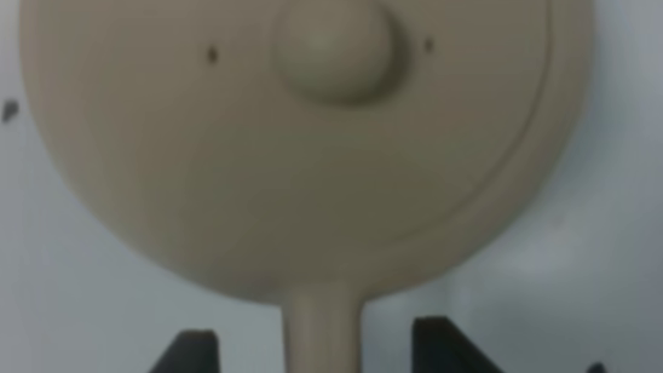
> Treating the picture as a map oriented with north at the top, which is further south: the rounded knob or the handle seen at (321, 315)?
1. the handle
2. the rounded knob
1
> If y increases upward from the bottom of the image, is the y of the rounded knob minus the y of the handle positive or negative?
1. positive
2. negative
1
